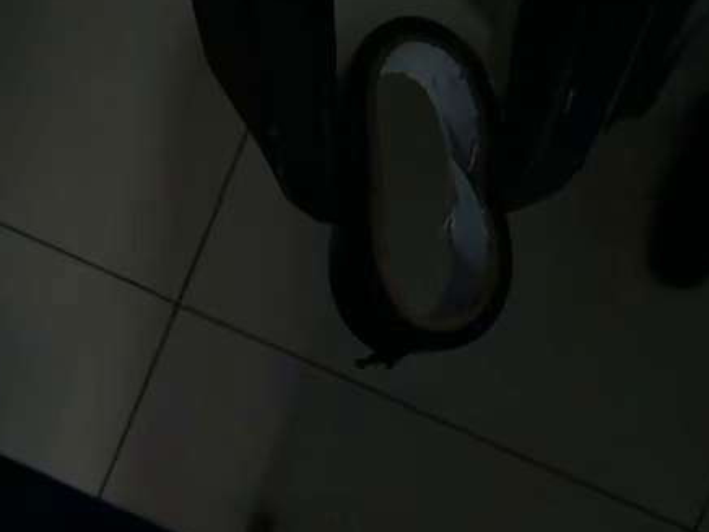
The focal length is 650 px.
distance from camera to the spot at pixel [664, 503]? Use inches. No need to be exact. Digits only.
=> 26
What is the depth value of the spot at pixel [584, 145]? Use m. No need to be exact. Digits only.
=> 0.09
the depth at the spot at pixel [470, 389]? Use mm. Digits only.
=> 675
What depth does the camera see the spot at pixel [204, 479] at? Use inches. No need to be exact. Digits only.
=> 27
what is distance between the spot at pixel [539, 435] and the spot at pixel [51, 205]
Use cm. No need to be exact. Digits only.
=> 57
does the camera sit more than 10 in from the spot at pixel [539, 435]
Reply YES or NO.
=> YES.
